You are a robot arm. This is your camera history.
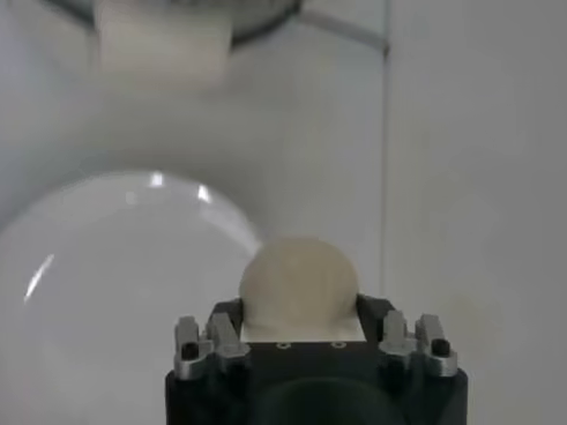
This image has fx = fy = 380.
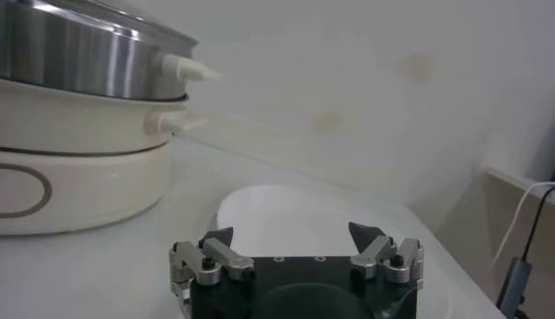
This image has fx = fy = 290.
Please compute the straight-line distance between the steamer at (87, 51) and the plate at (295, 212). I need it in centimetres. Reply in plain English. 35.3 cm
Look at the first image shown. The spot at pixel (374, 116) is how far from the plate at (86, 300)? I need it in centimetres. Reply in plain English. approx 45.3 cm
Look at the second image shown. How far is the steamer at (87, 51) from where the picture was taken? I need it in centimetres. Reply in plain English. Its depth is about 23.7 cm.
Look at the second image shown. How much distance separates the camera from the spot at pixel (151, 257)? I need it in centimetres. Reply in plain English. Depth: 30.1 cm.
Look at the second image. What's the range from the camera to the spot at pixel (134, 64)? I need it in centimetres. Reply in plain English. 27.0 cm from the camera.
